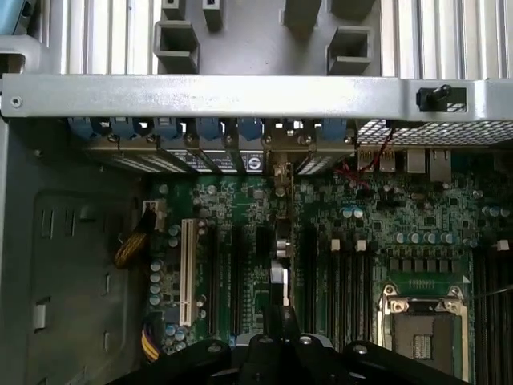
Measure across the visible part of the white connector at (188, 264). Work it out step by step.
Real span ≈ 8.9 cm
Endpoints: (188, 326), (189, 218)
Span in the image = sqrt((189 - 188)^2 + (326 - 218)^2) = 108 px
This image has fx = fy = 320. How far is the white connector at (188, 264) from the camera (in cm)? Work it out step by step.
Depth = focal length * real span / span in the image = 320 * 8.9 / 108 = 26.4 cm
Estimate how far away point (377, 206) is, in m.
0.269
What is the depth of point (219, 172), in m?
0.265
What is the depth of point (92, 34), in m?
0.306
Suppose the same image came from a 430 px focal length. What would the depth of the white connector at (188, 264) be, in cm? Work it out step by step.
Depth = focal length * real span / span in the image = 430 * 8.9 / 108 = 35.4 cm
